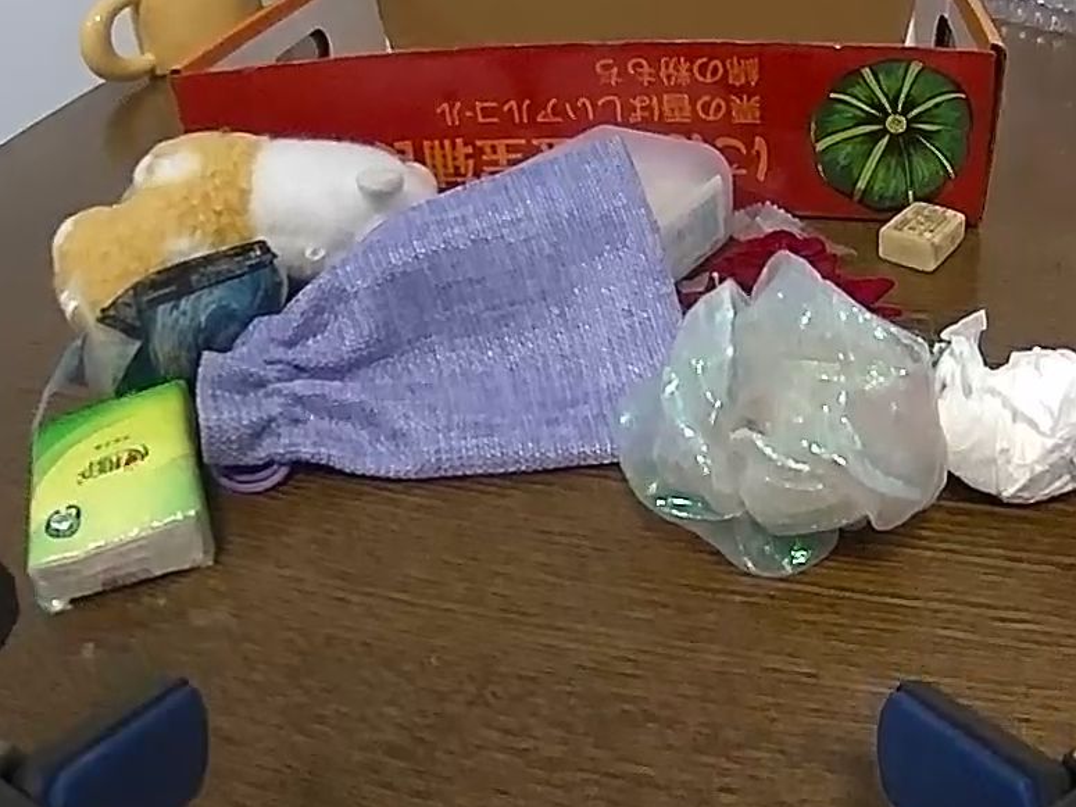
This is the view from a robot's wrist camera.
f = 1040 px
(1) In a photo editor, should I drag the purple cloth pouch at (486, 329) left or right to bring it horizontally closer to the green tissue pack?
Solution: Left.
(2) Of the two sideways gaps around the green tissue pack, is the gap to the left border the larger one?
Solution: No.
